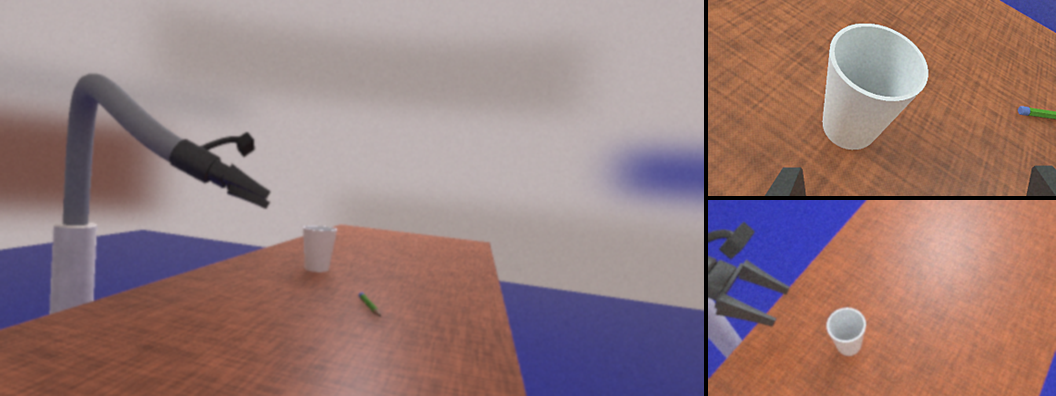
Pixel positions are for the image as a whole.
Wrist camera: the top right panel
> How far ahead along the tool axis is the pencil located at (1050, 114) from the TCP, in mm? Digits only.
230
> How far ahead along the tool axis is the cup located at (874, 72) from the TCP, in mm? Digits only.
159
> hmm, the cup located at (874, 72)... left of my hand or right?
left
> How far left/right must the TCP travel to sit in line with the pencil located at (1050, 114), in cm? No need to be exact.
18 right
